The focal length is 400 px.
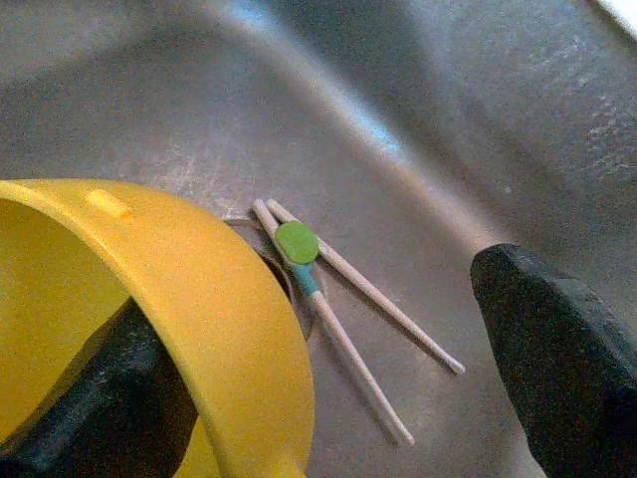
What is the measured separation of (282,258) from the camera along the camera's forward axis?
0.748 feet

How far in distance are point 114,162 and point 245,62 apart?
111 mm

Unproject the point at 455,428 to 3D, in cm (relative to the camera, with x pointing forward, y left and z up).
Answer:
(22.4, -8.0, -11.1)

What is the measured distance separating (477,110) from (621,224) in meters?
0.097

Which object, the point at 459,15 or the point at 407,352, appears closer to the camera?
the point at 459,15

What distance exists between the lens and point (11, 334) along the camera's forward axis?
12.1 cm

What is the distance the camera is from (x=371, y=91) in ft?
0.821

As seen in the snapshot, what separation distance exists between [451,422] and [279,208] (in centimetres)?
15.8

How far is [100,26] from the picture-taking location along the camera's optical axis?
0.224m

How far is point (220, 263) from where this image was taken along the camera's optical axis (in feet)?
0.262

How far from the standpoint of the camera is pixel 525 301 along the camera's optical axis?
2.98 inches

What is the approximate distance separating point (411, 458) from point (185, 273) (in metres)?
0.194

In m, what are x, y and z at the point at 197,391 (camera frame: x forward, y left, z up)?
(0.061, 0.018, -0.024)

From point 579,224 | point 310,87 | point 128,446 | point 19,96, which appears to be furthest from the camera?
point 310,87

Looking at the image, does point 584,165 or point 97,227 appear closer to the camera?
point 97,227

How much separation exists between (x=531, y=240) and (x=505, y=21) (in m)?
0.128

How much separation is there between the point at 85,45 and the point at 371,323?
0.224 meters

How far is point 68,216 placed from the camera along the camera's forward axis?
0.063 meters

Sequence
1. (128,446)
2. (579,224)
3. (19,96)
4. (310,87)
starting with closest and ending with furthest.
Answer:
(128,446), (19,96), (579,224), (310,87)

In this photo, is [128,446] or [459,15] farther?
[459,15]

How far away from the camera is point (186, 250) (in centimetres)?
7.5

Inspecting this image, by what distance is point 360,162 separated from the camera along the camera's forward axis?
268mm

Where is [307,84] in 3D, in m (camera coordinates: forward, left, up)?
(0.266, 0.005, 0.099)
